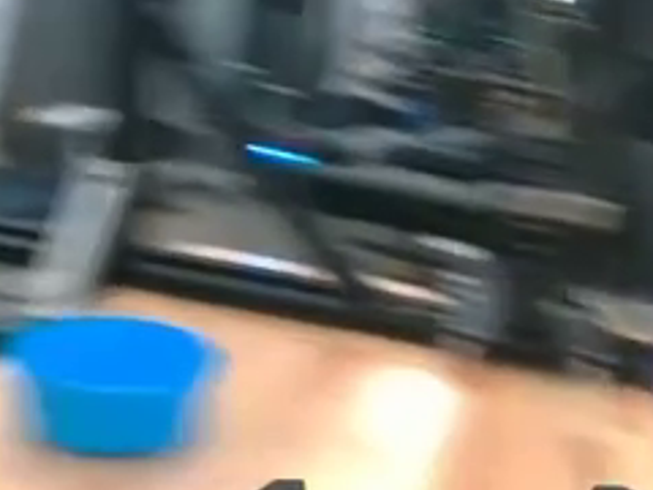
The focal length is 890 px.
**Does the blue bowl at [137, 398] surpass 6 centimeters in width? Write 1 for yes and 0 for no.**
1

